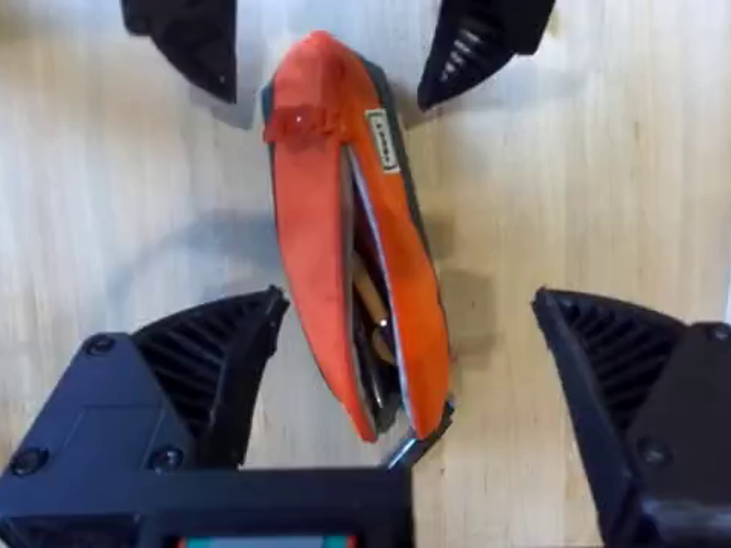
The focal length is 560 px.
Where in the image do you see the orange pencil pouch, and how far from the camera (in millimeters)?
(346,229), 285 millimeters

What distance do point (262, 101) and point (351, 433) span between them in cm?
22.3

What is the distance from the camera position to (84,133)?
34.1 centimetres

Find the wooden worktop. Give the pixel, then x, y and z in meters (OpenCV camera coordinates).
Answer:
(49, 198), at (-0.186, -0.045, 0.342)

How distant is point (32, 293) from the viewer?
34.7cm

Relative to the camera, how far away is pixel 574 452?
1.334 ft

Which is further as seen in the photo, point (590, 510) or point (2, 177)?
point (590, 510)

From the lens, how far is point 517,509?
405 mm

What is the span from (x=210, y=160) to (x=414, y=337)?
0.549 feet

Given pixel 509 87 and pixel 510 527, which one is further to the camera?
pixel 510 527

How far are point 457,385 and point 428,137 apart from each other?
172 millimetres

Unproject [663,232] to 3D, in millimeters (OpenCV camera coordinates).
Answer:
(221, -31, 398)

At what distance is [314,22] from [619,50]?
212 millimetres

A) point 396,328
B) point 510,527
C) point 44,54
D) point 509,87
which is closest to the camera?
point 396,328

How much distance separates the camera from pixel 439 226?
1.228 ft

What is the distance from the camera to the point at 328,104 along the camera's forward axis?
28.1cm

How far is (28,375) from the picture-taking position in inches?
13.85

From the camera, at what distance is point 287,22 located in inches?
13.70

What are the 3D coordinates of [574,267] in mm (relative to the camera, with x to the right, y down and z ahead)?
(151, -5, 391)
